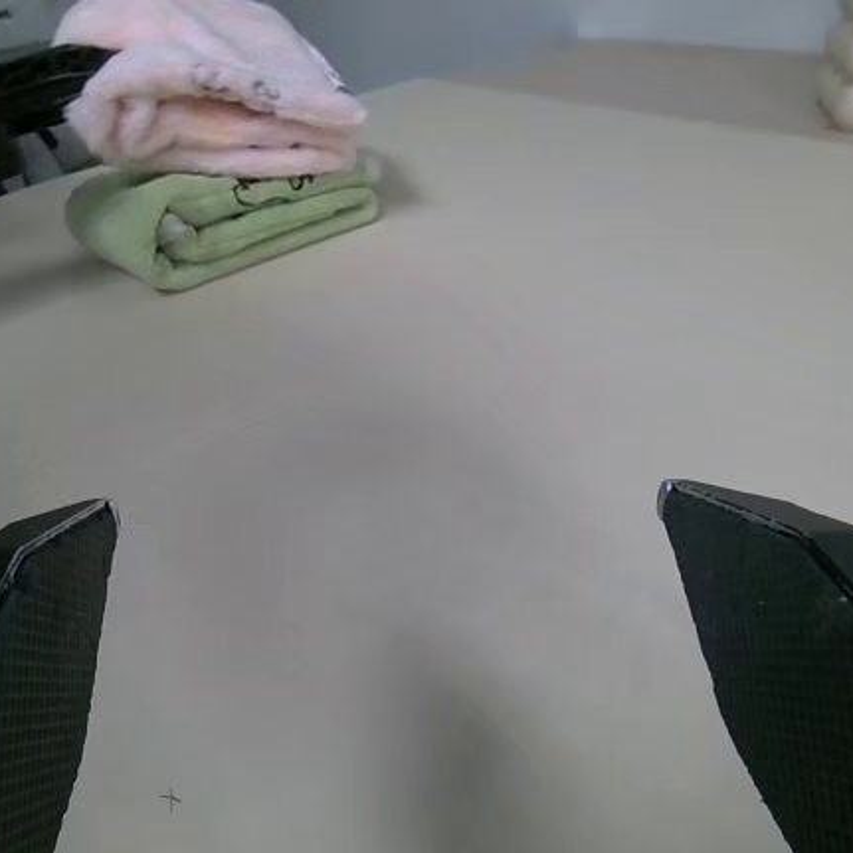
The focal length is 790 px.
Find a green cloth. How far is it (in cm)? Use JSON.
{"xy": [181, 232], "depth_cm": 40.5}
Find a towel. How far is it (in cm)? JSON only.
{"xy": [212, 88], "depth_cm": 37.6}
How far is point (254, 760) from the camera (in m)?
0.179
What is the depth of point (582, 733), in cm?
16.6
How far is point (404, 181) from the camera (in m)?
0.509
